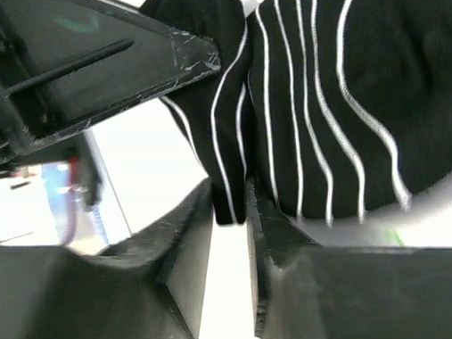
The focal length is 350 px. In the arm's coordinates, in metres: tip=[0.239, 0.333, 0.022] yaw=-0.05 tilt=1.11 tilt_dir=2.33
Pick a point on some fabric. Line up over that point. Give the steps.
Fabric: at (373, 70)
Spot straight below the gripper: (230, 187)
Gap right in the picture ≈ 0.060 m
Gap up in the picture ≈ 0.049 m
Picture right, in the arm's axes = (cos(yaw), sin(yaw)) = (cos(-0.05), sin(-0.05)) = (0.999, -0.050)
Picture up, in the arm's axes = (-sin(yaw), cos(yaw)) = (0.050, 0.999)
Move = gap right × picture right + gap up × picture up = 0.060 × (0.999, -0.050) + 0.049 × (0.050, 0.999) = (0.062, 0.046) m
New position = tip + move = (0.239, 0.333) + (0.062, 0.046) = (0.301, 0.379) m
Length of the move = √(0.062² + 0.046²) = 0.077 m
Already lined up (within 0.02 m)? 0.077 ≥ 0.02, so no
